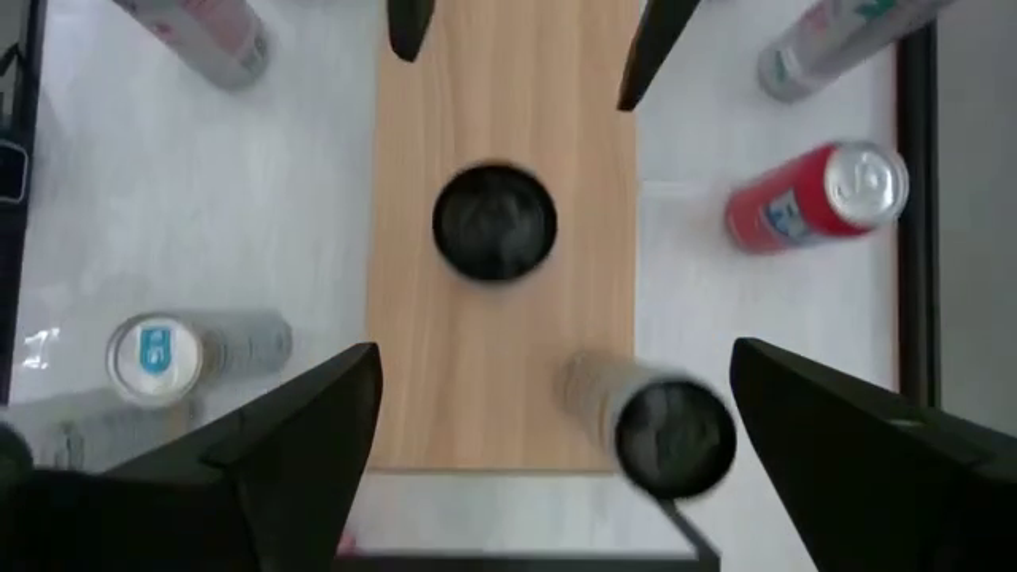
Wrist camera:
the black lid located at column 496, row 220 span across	53 mm.
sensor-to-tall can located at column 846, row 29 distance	351 mm.
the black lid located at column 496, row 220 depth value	223 mm.
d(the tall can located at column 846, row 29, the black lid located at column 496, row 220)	306 mm.
